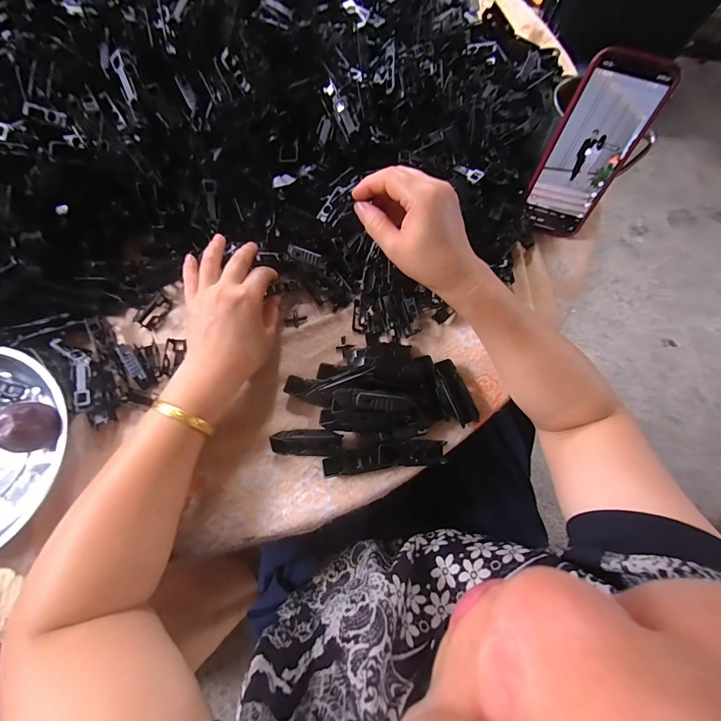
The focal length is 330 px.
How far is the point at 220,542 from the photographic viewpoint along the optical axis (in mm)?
289

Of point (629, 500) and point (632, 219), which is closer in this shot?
point (629, 500)

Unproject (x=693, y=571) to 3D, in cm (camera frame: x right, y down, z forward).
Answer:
(19.8, 12.6, 19.9)

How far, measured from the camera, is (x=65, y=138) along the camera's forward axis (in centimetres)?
31.9

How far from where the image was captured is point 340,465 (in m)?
0.309

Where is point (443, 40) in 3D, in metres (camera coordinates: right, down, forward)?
(0.086, -0.330, 0.345)

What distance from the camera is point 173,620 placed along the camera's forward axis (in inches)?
28.91

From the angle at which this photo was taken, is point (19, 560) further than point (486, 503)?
No

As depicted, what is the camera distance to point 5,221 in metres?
0.316

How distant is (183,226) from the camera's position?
1.168 ft

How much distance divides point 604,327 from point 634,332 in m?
0.113

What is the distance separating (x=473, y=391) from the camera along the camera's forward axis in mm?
345

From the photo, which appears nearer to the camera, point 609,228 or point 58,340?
point 58,340

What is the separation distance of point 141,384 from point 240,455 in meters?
0.119

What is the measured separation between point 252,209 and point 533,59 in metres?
0.387

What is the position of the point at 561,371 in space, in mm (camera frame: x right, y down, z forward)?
(183, 10, 305)

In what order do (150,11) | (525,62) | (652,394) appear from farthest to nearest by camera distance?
(652,394)
(525,62)
(150,11)

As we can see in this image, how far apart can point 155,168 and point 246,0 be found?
173 millimetres

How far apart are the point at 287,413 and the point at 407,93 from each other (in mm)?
326

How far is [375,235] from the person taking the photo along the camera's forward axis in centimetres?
28.3

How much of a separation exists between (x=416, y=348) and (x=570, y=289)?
0.655 feet

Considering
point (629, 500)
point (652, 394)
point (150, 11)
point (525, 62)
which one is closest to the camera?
point (629, 500)

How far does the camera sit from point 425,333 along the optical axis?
364 millimetres
